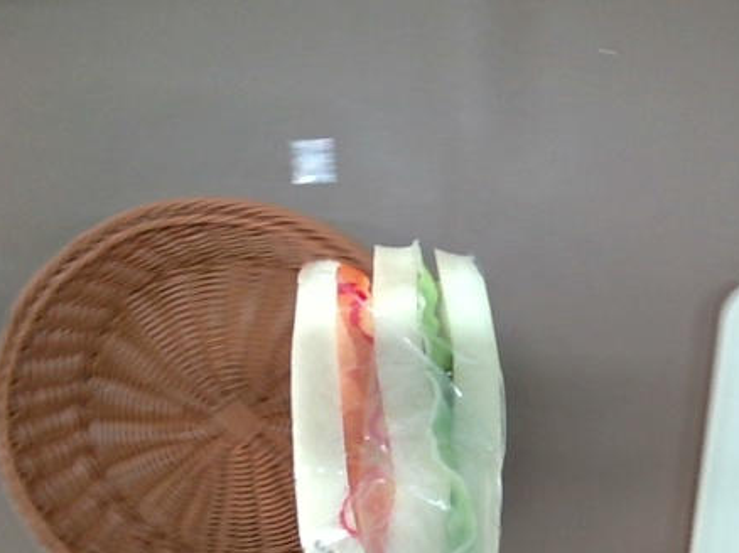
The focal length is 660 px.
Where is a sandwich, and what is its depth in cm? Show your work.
Position in the image: (400, 499)
Edge pixels: (297, 511), (501, 502)
Size in the image = √((501 − 297)² + (511 − 502)²) = 204 px
True size ≈ 3.6 cm
Distance = focal length × true size / size in the image = 660 × 3.6 / 204 = 11.6 cm
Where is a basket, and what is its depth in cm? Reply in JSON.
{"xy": [147, 424], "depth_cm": 46.0}
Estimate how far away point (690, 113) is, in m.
0.46
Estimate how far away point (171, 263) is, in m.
0.44
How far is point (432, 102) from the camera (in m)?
0.45
